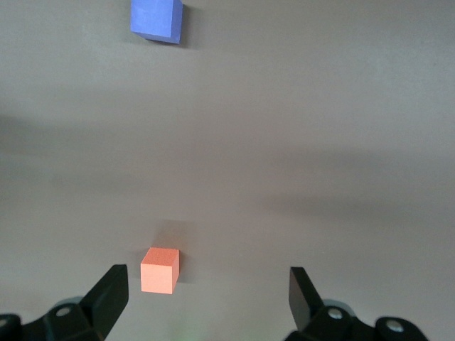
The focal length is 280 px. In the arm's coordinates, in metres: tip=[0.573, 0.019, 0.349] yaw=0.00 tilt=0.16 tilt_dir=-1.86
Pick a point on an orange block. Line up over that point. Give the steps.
Orange block: at (160, 269)
Spot straight below the gripper: (230, 152)
Gap right in the image ~ -0.132 m
Gap up in the image ~ -0.211 m
Image right, in the arm's axes = (cos(yaw), sin(yaw)) = (cos(0.00), sin(0.00)) = (1.000, 0.000)
Image up, in the arm's axes = (-sin(yaw), cos(yaw)) = (0.000, 1.000)
Move = gap right * image right + gap up * image up = -0.132 * (1.000, 0.000) + (-0.211) * (0.000, 1.000) = (-0.132, -0.211) m
Goal = tip + move = (0.573, 0.019) + (-0.132, -0.211) = (0.441, -0.192) m
Length of the move = sqrt((-0.132)**2 + (-0.211)**2) = 0.249 m
Lined up already (within 0.02 m)? 0.249 >= 0.02, so no
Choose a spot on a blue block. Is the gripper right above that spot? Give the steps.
Blue block: at (155, 18)
Spot straight below the gripper: (230, 152)
Gap right in the image ~ -0.102 m
Gap up in the image ~ 0.211 m
Image right, in the arm's axes = (cos(yaw), sin(yaw)) = (cos(0.00), sin(0.00)) = (1.000, 0.000)
Image up, in the arm's axes = (-sin(yaw), cos(yaw)) = (0.000, 1.000)
Move = gap right * image right + gap up * image up = -0.102 * (1.000, 0.000) + 0.211 * (0.000, 1.000) = (-0.102, 0.211) m
Goal = tip + move = (0.573, 0.019) + (-0.102, 0.211) = (0.471, 0.230) m
Length of the move = sqrt((-0.102)**2 + 0.211**2) = 0.234 m
Lined up (within 0.02 m)? 0.234 >= 0.02, so no
